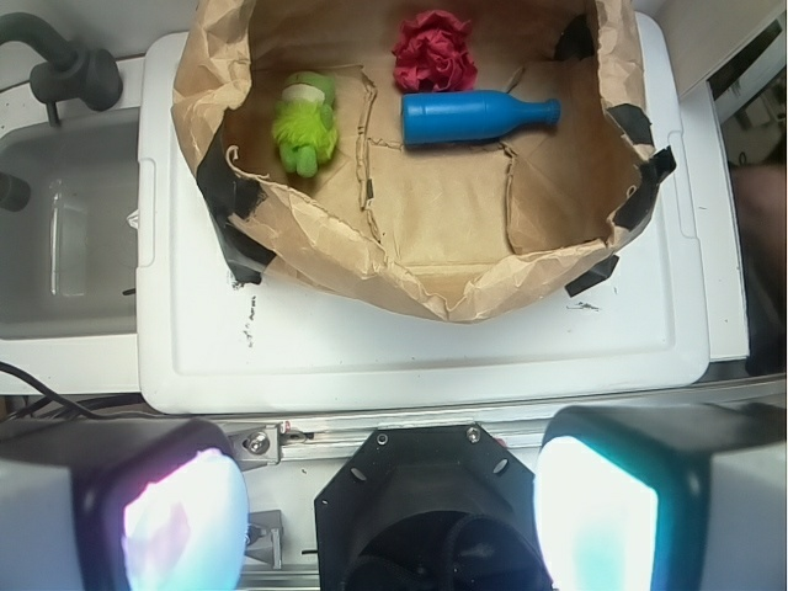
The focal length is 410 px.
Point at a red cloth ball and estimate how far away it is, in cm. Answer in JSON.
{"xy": [434, 51], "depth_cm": 26.8}
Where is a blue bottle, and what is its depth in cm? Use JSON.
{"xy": [474, 116], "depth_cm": 27.1}
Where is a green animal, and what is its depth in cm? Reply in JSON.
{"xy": [305, 122], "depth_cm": 26.7}
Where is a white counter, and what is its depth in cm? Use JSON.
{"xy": [419, 358], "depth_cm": 28.6}
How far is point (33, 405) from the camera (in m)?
0.30
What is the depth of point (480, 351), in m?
0.28
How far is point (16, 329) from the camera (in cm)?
31.1
